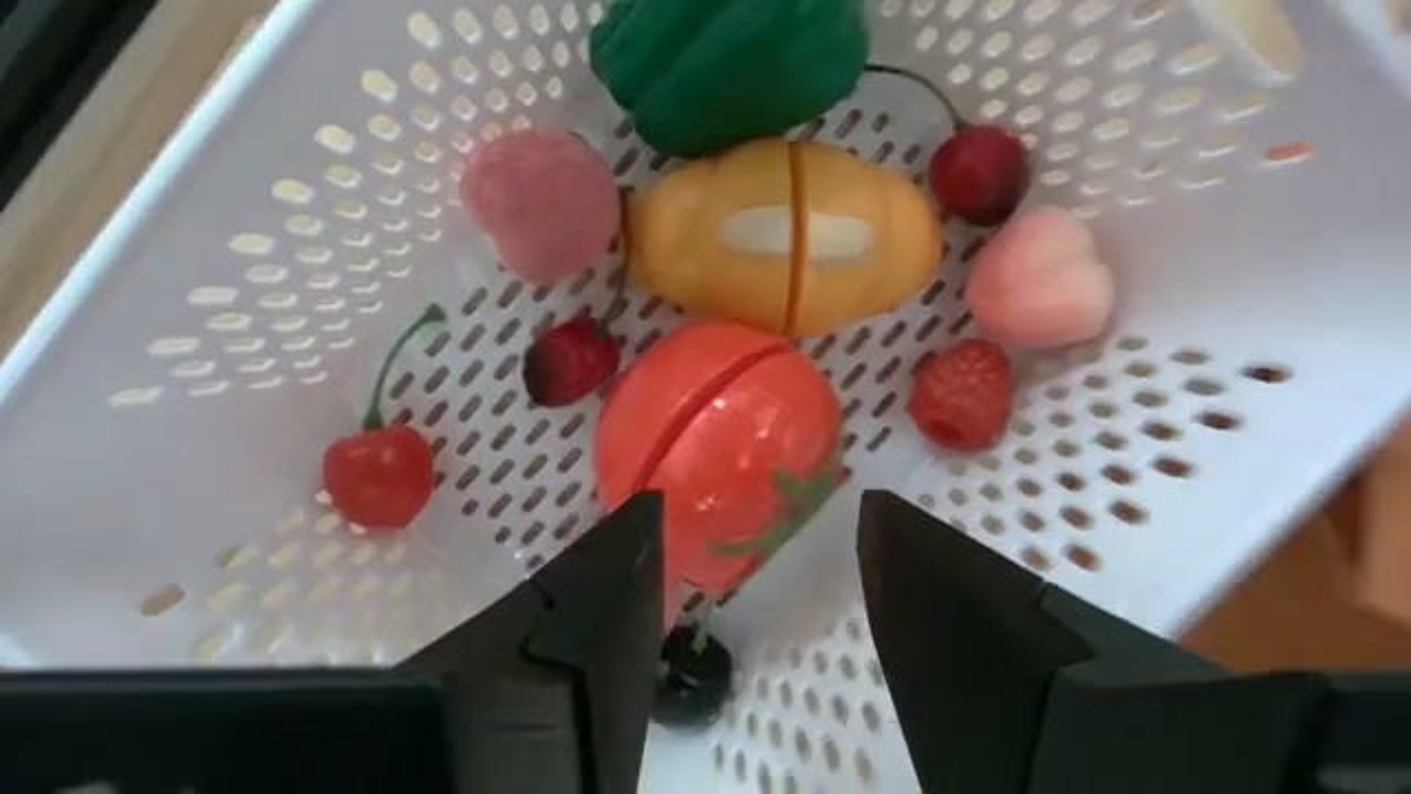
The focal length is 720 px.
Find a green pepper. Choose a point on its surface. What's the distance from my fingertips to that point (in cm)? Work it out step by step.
Where the fingertips would meet: pixel (776, 528), depth ≈ 11.0 cm
Green pepper: pixel (728, 69), depth ≈ 13.9 cm
Forward = object depth − fingertip depth = 13.9 − 11.0 = 2.9 cm
Right of the fingertips ≈ -0.7 cm
Down from the fingertips ≈ -8.4 cm
Total distance = √(forward² + right² + down²) = √(2.9² + (-0.7)² + (-8.4)²) = 8.9 cm
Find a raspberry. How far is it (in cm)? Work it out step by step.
Location: (964, 393)
Edges: (953, 448), (971, 339)
Size in pixels = √((971 − 953)² + (448 − 339)²) = 110 px
Real size ≈ 2.7 cm
Distance from the camera = focal length × real size / size in pixels = 720 × 2.7 / 110 = 17.7 cm
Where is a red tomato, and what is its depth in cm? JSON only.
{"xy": [717, 431], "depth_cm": 13.6}
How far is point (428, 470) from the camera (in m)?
0.176
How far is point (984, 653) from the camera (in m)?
0.068
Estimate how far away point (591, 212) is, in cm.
15.1
